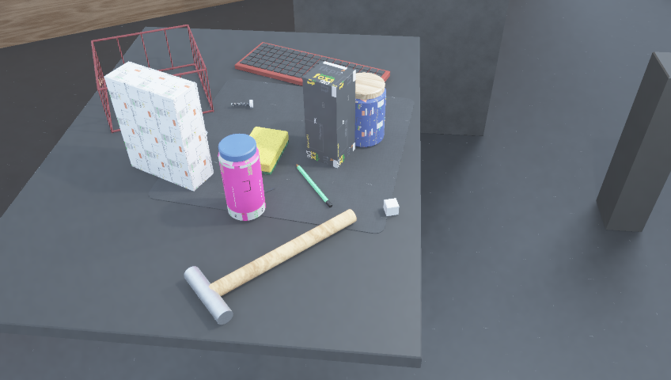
Operator: How far does the camera sit from the cube at (391,207) in cm?
Robot: I'd estimate 104.2 cm.
Operator: Next: the pencil at (314,186) or the hammer at (259,267), which is closer to the camera?
Robot: Going with the hammer.
Operator: Can you tell if the spot at pixel (524,169) is closer to the camera than the jar at (241,176)? Return a boolean.
Robot: False
Operator: how far past the spot at pixel (352,89) is the spot at pixel (289,73), depth-wise
Use cm.
Robot: Just about 30.4 cm.
Operator: I'm trying to figure out if the spot at pixel (165,163) or the spot at pixel (436,227) is closer to the camera. Which?
Robot: The spot at pixel (165,163), by the look of it.
Operator: What margin of depth does the spot at pixel (662,315) have over the spot at pixel (286,260) in cm?
Robot: 105.8 cm more distance.
Operator: Give the 3D distance separating the pencil at (314,186) and the jar at (241,176). Use cm.
Robot: I'd say 17.6 cm.
